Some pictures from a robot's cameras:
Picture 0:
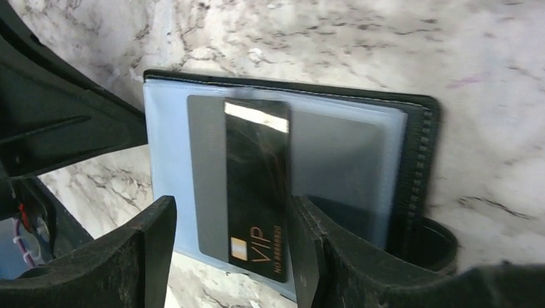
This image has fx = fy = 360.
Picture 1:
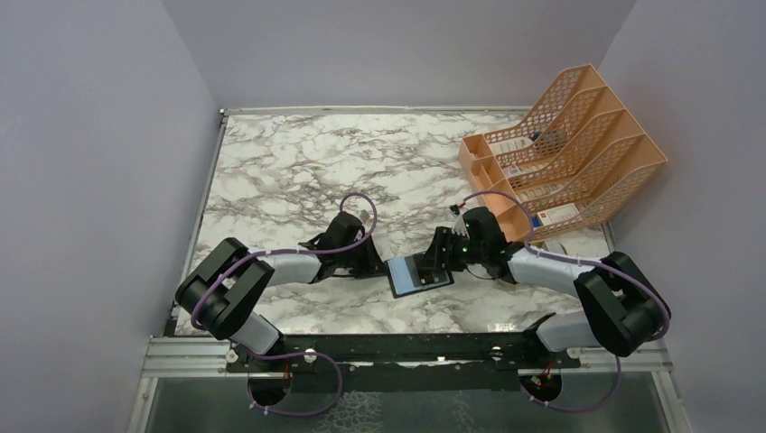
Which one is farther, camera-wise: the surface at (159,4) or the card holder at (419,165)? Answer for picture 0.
the surface at (159,4)
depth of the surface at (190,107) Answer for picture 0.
6.9 in
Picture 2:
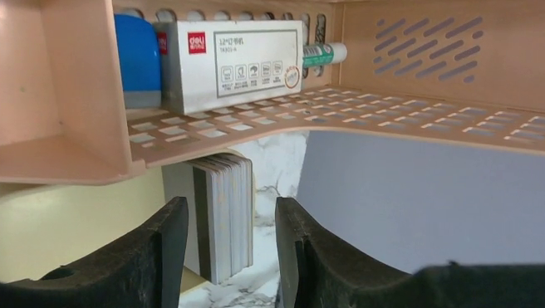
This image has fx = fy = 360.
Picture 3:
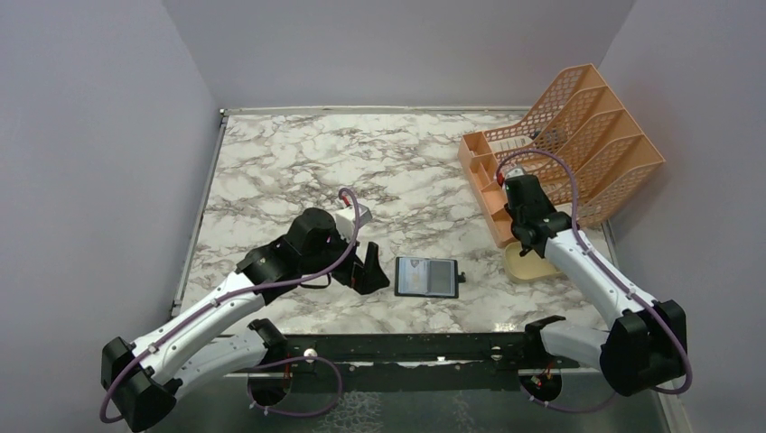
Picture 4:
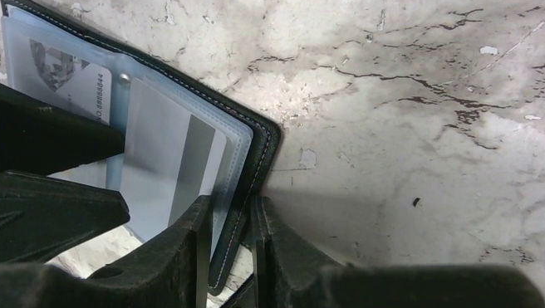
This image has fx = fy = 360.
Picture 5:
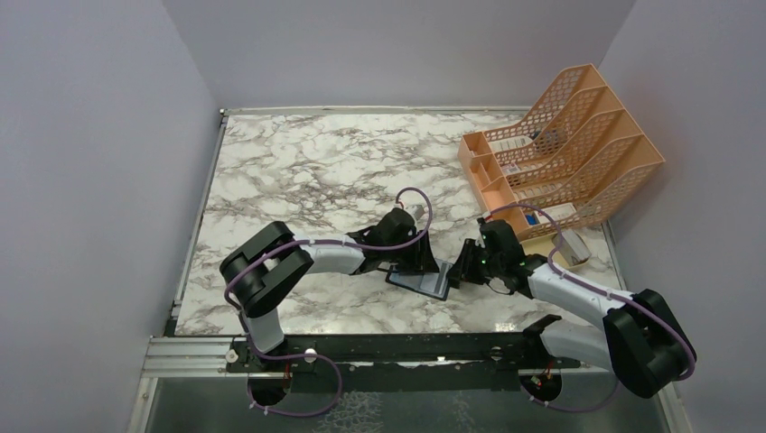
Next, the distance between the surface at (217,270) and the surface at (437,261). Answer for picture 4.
3.7 in
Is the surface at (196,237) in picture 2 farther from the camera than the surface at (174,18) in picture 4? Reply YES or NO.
YES
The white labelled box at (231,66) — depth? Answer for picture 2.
9.1 in
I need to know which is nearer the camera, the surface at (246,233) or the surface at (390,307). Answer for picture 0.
the surface at (390,307)
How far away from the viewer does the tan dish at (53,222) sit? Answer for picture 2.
8.2 in
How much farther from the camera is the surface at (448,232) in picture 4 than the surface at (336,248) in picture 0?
1.1 in
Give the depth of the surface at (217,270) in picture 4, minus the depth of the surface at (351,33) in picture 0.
1.5 in
